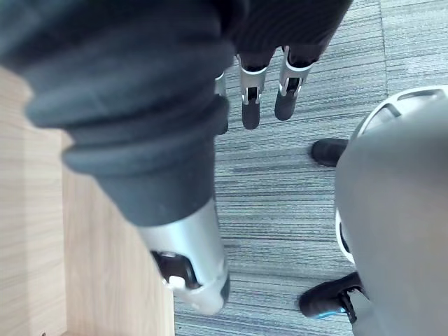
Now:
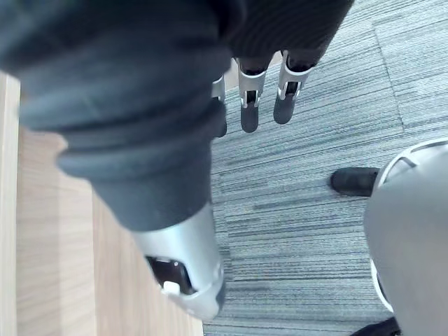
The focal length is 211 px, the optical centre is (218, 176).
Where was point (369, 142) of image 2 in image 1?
[354, 115]
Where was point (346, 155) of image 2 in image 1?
[330, 125]
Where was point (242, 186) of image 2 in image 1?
[224, 148]
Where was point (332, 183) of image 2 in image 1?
[312, 152]
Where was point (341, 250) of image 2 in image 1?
[310, 215]
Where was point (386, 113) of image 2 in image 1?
[374, 87]
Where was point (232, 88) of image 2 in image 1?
hidden
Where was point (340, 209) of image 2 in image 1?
[315, 178]
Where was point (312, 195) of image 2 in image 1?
[292, 163]
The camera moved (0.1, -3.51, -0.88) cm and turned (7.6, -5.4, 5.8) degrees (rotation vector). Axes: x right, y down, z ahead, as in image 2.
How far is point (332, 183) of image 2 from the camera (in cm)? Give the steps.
Match in image 1: (312, 152)
Lens distortion: small
With the camera's turn undone = (312, 152) rotated by (-7.6, 5.4, -5.8) degrees = (334, 169)
Shift in y = 169 - 183 = -14 px
Pixels from centre = 169 - 176 = -7 px
Depth = (focal length · move down - pixels from centre · move ahead) / shift = (211 · (-3.51) - (-7) · (-0.88)) / (-14) = (-740.61 - 6.16) / (-14) = -746.77 / (-14) = 53.3 cm
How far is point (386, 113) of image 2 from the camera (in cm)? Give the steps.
Match in image 1: (374, 87)
Lens distortion: small
With the camera's turn undone = (374, 87) rotated by (-7.6, 5.4, -5.8) degrees = (389, 97)
Shift in y = 97 - 113 = -16 px
Pixels from centre = 97 - 176 = -79 px
Depth = (focal length · move down - pixels from centre · move ahead) / shift = (211 · (-3.51) - (-79) · (-0.88)) / (-16) = (-740.61 - 69.52) / (-16) = -810.13 / (-16) = 50.6 cm
